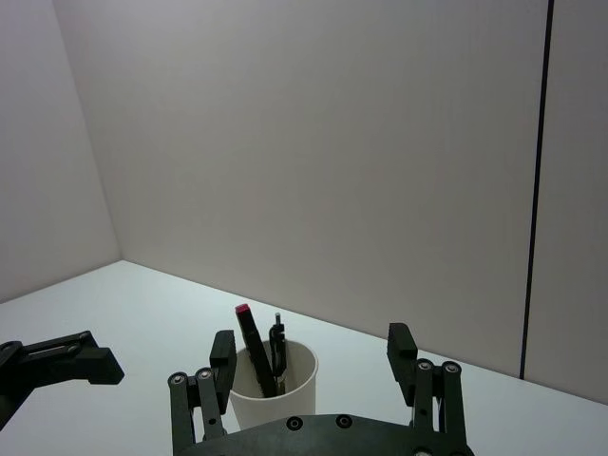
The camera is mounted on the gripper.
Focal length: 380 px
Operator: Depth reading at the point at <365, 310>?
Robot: Maybe 56.8cm.
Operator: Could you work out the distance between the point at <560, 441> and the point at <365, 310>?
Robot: approx 27.1cm
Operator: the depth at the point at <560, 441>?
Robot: About 36.6cm from the camera.
